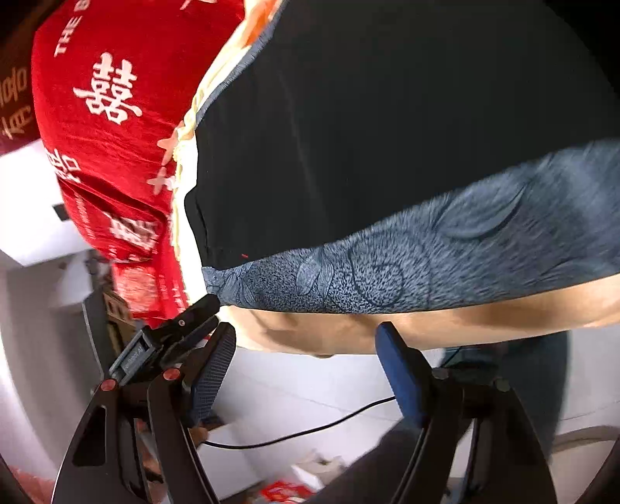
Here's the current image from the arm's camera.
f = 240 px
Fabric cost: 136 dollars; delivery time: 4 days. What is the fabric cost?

The fabric cost is 136 dollars.

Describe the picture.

Dark gripper jaws reach toward layered black, patterned blue-grey and tan fabric, with red cloth bearing white characters nearby and a person's legs over a pale floor.

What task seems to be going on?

Handling layered fabric

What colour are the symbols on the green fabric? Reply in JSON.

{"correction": "the fabric with symbols is red, not green", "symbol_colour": "white"}

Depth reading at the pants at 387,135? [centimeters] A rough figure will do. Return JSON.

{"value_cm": 10}

